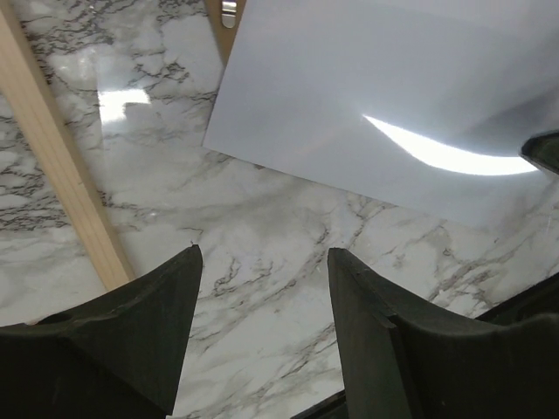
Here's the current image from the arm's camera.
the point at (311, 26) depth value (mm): 213
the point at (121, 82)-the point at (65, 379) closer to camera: point at (65, 379)
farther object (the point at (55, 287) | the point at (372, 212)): point at (372, 212)
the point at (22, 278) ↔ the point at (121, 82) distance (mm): 137
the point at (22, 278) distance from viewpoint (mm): 212
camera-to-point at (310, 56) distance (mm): 220
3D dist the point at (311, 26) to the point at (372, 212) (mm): 153
